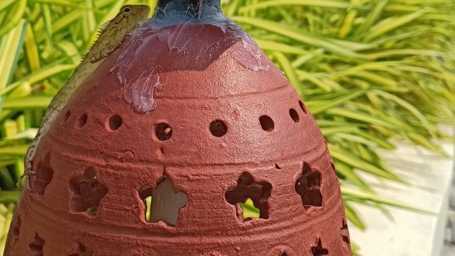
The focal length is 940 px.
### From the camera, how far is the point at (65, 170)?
456 mm

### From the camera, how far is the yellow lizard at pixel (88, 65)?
486 mm

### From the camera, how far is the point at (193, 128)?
435 mm

